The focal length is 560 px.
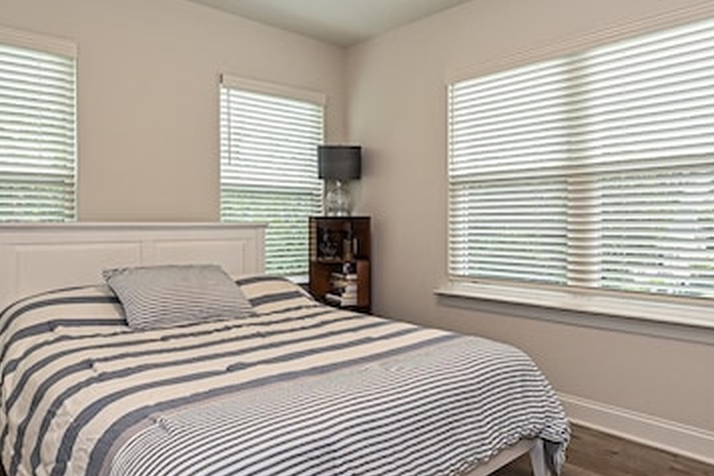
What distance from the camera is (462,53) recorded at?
3.61m

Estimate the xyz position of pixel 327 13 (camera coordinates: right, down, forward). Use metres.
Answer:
(-0.19, -1.54, 3.82)

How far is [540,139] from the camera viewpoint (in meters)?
3.24

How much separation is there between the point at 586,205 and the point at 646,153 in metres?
0.42

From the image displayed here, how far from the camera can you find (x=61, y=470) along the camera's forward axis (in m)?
1.55

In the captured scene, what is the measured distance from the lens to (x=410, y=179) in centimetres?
402

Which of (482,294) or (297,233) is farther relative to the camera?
(297,233)

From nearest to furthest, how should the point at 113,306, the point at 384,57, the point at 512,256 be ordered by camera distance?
the point at 113,306 → the point at 512,256 → the point at 384,57

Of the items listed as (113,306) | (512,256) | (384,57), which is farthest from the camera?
(384,57)

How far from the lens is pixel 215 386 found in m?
1.77

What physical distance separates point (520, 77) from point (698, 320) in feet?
5.52

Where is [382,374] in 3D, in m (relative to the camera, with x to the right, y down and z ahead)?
(0.09, 0.46, 1.89)

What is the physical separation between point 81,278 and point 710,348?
322cm

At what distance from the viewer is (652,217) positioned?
273 centimetres

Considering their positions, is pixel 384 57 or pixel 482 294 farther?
pixel 384 57

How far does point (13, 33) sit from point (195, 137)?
3.61ft

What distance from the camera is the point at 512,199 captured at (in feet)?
11.2

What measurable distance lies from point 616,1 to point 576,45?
282mm

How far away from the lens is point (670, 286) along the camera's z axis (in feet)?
8.80

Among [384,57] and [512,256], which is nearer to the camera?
[512,256]

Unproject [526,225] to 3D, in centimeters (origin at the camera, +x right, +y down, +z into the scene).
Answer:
(104, -7, 334)

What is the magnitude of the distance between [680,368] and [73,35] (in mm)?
3699

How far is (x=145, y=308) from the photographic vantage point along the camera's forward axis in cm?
265
